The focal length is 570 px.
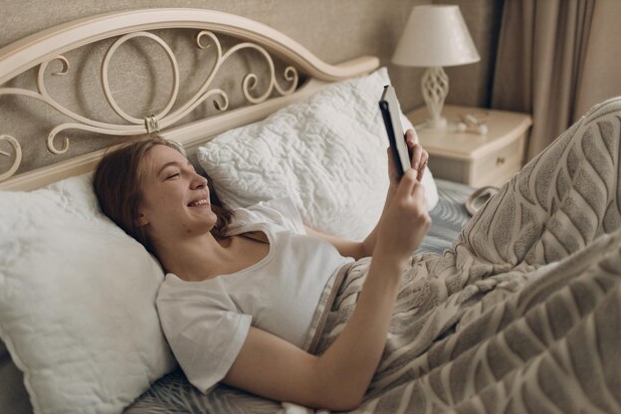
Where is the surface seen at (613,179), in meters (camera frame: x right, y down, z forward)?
(0.54, -0.05, 1.01)

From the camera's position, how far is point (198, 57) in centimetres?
159

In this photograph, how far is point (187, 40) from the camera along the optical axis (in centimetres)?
155

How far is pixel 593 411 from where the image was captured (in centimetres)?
72

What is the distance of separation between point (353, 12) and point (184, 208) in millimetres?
1364

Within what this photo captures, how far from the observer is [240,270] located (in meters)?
1.13

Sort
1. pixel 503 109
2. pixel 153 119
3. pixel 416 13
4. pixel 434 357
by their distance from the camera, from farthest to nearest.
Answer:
pixel 503 109 → pixel 416 13 → pixel 153 119 → pixel 434 357

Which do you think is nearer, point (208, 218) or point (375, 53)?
point (208, 218)

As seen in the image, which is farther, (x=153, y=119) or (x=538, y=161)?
(x=153, y=119)

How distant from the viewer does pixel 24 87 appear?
123cm

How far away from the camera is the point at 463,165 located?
2084 millimetres

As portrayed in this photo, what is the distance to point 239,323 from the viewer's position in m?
1.00

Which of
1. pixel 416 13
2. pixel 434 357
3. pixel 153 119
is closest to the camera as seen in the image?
pixel 434 357

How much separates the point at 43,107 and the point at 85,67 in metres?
0.14

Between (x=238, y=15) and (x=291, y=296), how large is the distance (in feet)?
3.15

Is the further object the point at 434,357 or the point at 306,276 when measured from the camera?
the point at 306,276

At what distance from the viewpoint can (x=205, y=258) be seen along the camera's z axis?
3.82ft

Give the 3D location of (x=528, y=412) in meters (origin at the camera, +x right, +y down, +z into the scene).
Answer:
(0.29, 0.27, 0.76)

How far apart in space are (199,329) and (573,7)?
211cm

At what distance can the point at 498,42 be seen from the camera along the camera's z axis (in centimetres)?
265

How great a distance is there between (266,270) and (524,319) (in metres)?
0.50

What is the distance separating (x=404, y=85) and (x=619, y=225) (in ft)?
5.60

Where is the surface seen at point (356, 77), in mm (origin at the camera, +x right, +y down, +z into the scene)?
(162, -456, 1998)
